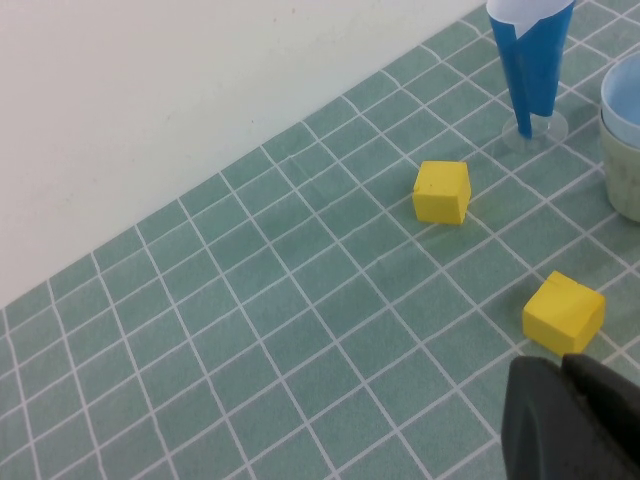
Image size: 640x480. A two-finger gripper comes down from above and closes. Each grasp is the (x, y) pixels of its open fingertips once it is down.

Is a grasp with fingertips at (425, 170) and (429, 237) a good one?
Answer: Yes

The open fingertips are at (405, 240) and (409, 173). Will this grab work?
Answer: No

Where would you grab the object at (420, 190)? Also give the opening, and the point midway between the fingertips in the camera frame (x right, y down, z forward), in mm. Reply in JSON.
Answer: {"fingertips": [[410, 198], [481, 204]], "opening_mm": 60, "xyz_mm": [101, -38, 498]}

